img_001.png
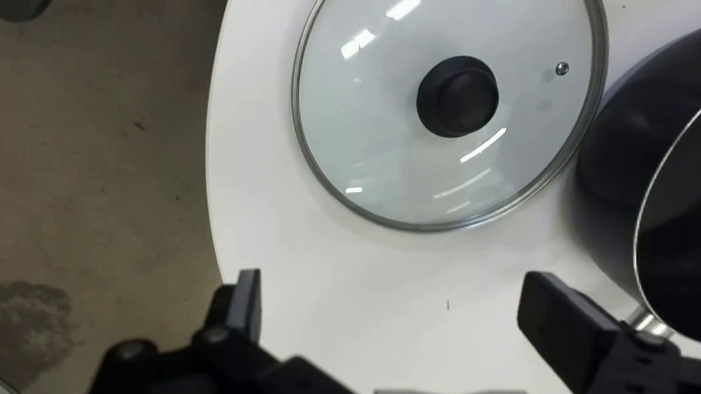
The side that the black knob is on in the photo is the right.
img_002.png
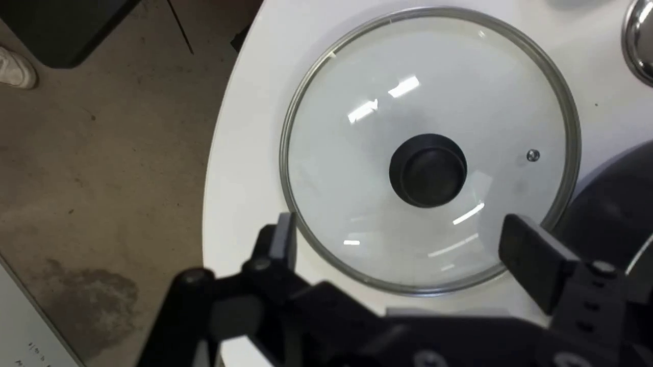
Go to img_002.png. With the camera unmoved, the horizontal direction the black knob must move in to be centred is left.
